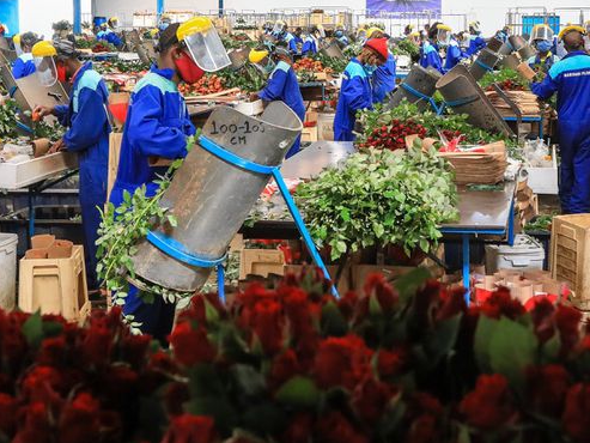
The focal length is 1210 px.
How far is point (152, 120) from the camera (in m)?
5.410
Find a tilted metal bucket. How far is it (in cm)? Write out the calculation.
Pixel: (217, 193)
Opposite edges: (156, 284), (277, 102)
Size in pixels = √((277 - 156)² + (284 - 102)²) = 219 px
Real size ≈ 70.4 cm
Depth = focal length × real size / size in pixels = 1210 × 70.4 / 219 = 389.0 cm
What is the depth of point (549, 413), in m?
2.216
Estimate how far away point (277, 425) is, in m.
2.202
